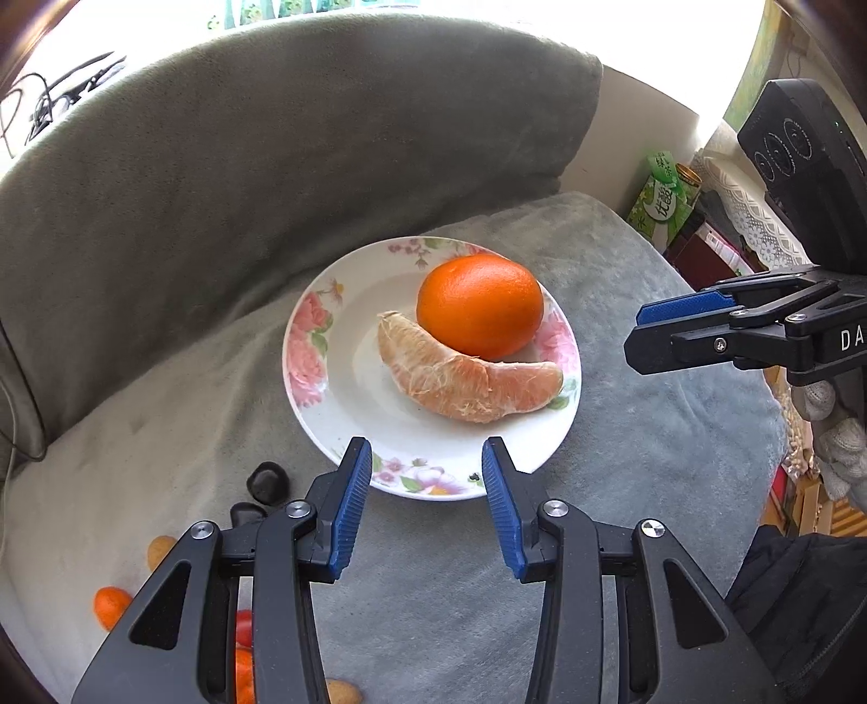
[request] The large orange @ (480, 304) less wide than 3 cm? True or false?
[reply] false
[request] At what distance from the camera does the peeled citrus segment @ (453, 384) appear?
[reply] 17.5 cm
